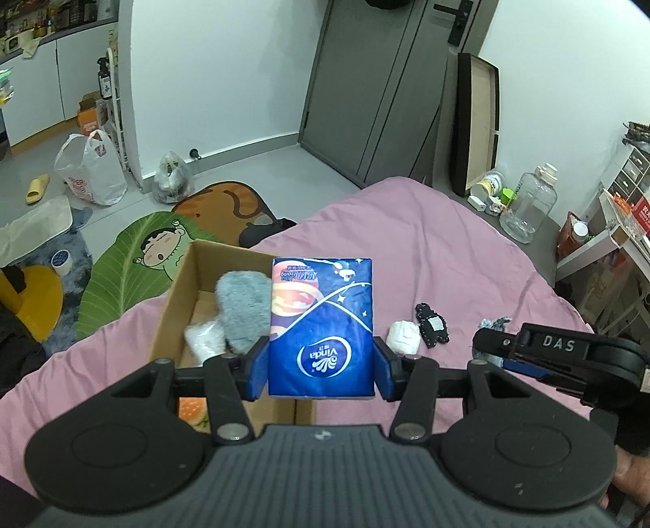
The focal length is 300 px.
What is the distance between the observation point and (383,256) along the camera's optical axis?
504mm

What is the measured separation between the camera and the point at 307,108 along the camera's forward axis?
1503 millimetres

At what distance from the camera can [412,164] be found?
1.23 meters

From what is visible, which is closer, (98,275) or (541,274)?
(541,274)

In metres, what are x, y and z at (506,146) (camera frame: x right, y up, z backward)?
(0.678, 0.458, -0.894)

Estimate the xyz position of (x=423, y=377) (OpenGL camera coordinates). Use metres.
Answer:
(0.031, -0.033, -0.086)

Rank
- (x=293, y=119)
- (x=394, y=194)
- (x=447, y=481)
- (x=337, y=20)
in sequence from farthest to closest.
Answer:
(x=293, y=119) → (x=337, y=20) → (x=394, y=194) → (x=447, y=481)

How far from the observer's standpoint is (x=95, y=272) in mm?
843

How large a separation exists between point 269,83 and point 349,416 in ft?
4.68

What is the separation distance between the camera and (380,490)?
0.142ft

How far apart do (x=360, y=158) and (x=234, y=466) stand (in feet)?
4.97

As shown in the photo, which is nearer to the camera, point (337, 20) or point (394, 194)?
point (394, 194)

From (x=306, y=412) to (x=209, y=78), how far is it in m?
1.28

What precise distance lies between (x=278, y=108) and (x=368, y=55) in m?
0.54

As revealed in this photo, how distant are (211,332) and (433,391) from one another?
10.72 inches

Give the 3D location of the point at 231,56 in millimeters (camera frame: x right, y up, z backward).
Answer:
(-377, 900, -997)

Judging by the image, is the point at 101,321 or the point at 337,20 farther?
the point at 337,20

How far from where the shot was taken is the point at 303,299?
0.14m

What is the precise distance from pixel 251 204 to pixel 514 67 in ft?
3.86

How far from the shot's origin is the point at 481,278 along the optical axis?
512mm

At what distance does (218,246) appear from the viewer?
0.33 metres

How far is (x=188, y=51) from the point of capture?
852mm

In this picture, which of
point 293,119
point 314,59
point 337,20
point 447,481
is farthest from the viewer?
point 293,119
